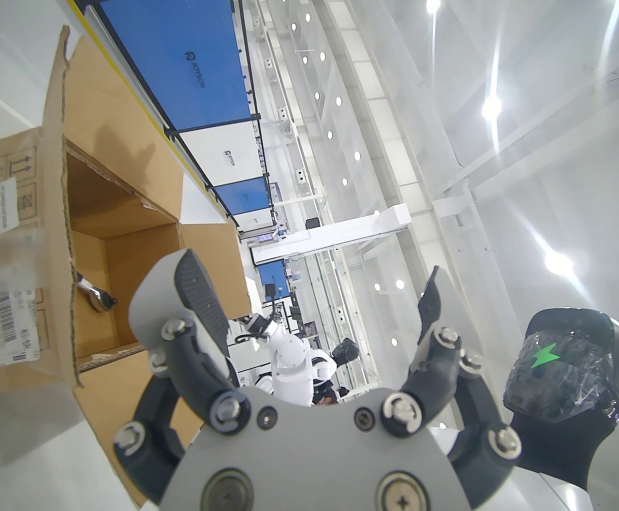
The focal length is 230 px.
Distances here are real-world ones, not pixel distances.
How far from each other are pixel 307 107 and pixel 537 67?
19.631 ft

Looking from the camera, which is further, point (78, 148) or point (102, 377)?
point (78, 148)

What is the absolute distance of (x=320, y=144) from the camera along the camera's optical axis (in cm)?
738.7

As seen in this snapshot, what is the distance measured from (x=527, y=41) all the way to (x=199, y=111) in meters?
4.588

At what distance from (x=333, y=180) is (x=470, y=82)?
13.750ft

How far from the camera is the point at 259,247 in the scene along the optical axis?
6.270m

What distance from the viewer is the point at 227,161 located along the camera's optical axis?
3.360 m

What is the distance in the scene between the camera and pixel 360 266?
7.364 meters

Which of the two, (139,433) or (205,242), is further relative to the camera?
(205,242)

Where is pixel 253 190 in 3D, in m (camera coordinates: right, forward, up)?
(-1.126, 4.214, 1.188)

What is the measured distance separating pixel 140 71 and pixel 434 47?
4.917 metres

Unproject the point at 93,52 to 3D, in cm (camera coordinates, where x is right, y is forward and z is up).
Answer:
(-25.2, 23.1, 22.9)

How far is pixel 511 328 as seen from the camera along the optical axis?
4214 millimetres

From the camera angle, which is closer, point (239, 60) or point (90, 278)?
point (90, 278)

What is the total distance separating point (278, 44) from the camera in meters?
7.028

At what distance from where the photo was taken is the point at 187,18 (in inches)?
64.84

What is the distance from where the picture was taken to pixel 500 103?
3487mm

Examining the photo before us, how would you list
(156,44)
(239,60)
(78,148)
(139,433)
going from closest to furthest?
(139,433), (78,148), (156,44), (239,60)

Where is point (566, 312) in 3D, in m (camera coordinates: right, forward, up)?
(0.447, 0.376, -0.103)

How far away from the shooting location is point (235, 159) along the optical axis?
11.031 feet

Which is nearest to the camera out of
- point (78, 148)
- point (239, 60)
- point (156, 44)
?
point (78, 148)

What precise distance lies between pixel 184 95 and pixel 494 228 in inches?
203.04

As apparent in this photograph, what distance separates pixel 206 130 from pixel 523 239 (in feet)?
16.857
